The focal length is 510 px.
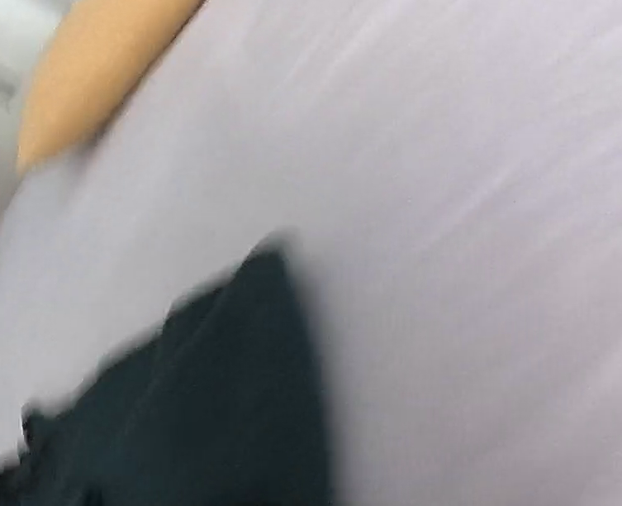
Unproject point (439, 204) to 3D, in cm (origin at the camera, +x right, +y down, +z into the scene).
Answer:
(3.5, -1.5, 13.9)

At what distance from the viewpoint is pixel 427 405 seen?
10.9cm

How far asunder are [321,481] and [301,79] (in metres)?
0.192

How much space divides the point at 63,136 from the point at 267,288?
0.515 m

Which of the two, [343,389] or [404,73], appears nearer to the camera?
[343,389]

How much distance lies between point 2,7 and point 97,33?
1866 millimetres

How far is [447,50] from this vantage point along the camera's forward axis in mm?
171

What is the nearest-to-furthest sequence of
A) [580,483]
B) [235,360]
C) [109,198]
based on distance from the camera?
[580,483], [235,360], [109,198]

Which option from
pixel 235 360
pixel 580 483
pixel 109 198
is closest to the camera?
pixel 580 483

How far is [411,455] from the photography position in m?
0.105

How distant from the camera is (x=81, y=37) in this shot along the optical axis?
1.871ft

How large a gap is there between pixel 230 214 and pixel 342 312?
0.103m

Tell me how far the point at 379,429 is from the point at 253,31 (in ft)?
1.052

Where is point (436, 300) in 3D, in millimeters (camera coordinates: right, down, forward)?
(31, 10, 123)

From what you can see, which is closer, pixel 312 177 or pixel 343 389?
pixel 343 389

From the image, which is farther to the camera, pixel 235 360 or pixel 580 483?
pixel 235 360

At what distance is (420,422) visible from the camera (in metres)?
0.108

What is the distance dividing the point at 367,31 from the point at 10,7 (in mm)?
2333

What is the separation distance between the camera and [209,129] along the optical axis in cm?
31.0

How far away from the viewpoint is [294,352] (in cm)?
14.5

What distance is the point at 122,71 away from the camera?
581 mm

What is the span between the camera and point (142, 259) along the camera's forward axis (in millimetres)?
304

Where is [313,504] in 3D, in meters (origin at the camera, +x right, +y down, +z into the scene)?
(0.002, 0.060, 0.113)
